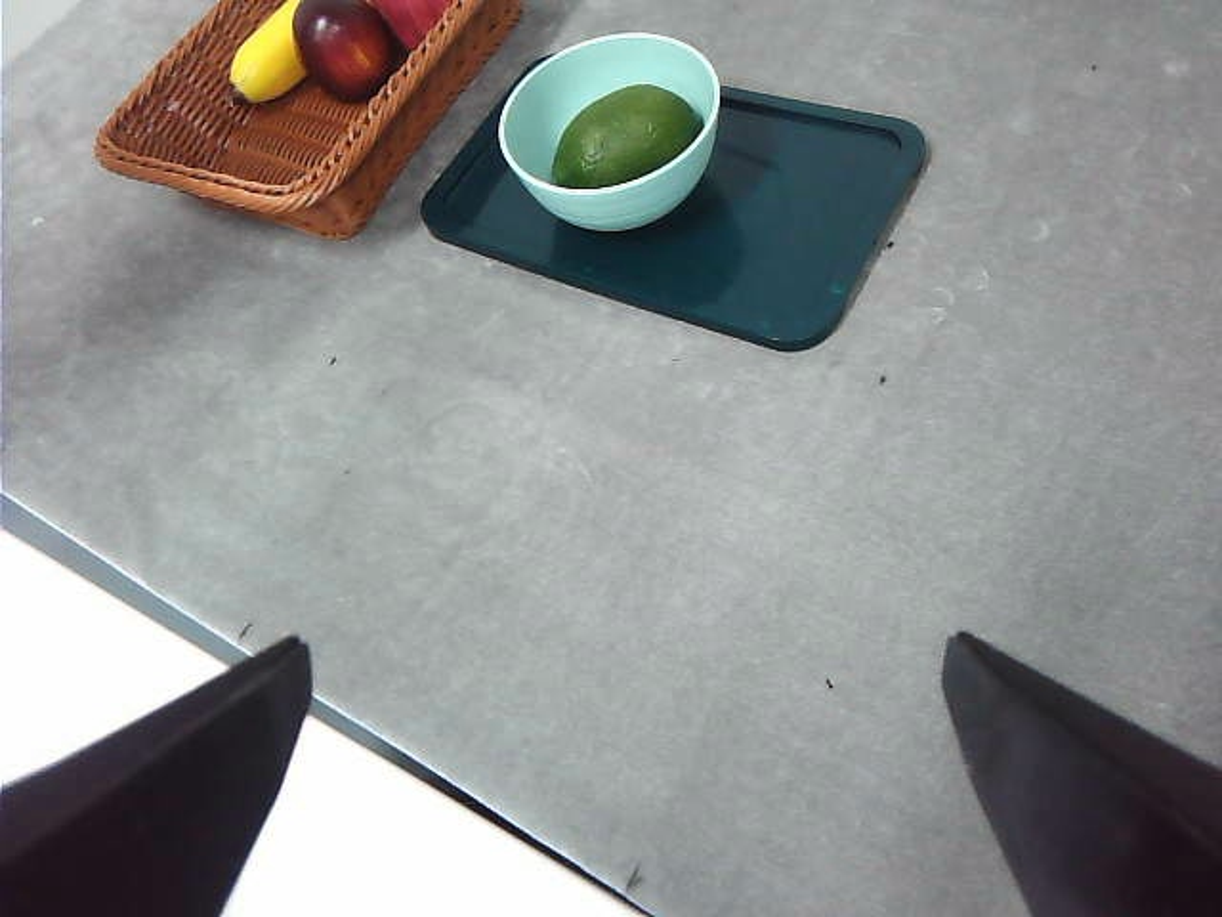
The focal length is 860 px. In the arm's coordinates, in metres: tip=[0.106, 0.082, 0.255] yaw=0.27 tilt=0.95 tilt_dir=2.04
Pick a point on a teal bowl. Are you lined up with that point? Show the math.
Teal bowl: pixel (526, 115)
Spot straight below the gripper: (789, 870)
Error right in the picture ~ -0.105 m
Error up in the picture ~ 0.377 m
Picture right, in the arm's axes = (cos(yaw), sin(yaw)) = (cos(0.27), sin(0.27)) = (0.964, 0.267)
Picture up, in the arm's axes = (-sin(yaw), cos(yaw)) = (-0.267, 0.964)
Move = error right * picture right + error up * picture up = -0.105 * (0.964, 0.267) + 0.377 * (-0.267, 0.964) = (-0.202, 0.335) m
Goal = tip + move = (0.106, 0.082) + (-0.202, 0.335) = (-0.096, 0.417) m
Length of the move = sqrt((-0.202)**2 + 0.335**2) = 0.391 m
Lined up (within 0.02 m)? 0.391 >= 0.02, so no
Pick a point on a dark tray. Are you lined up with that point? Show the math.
Dark tray: pixel (802, 213)
Spot straight below the gripper: (789, 870)
Error right in the picture ~ 0.038 m
Error up in the picture ~ 0.325 m
Picture right, in the arm's axes = (cos(yaw), sin(yaw)) = (cos(0.27), sin(0.27)) = (0.964, 0.267)
Picture up, in the arm's axes = (-sin(yaw), cos(yaw)) = (-0.267, 0.964)
Move = error right * picture right + error up * picture up = 0.038 * (0.964, 0.267) + 0.325 * (-0.267, 0.964) = (-0.050, 0.323) m
Goal = tip + move = (0.106, 0.082) + (-0.050, 0.323) = (0.056, 0.405) m
Length of the move = sqrt((-0.050)**2 + 0.323**2) = 0.327 m
Lined up (within 0.02 m)? 0.327 >= 0.02, so no
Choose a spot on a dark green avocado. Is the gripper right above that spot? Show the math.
Dark green avocado: pixel (625, 134)
Spot straight below the gripper: (789, 870)
Error right in the picture ~ -0.049 m
Error up in the picture ~ 0.351 m
Picture right, in the arm's axes = (cos(yaw), sin(yaw)) = (cos(0.27), sin(0.27)) = (0.964, 0.267)
Picture up, in the arm's axes = (-sin(yaw), cos(yaw)) = (-0.267, 0.964)
Move = error right * picture right + error up * picture up = -0.049 * (0.964, 0.267) + 0.351 * (-0.267, 0.964) = (-0.141, 0.325) m
Goal = tip + move = (0.106, 0.082) + (-0.141, 0.325) = (-0.035, 0.407) m
Length of the move = sqrt((-0.141)**2 + 0.325**2) = 0.354 m
Lined up (within 0.02 m)? 0.354 >= 0.02, so no
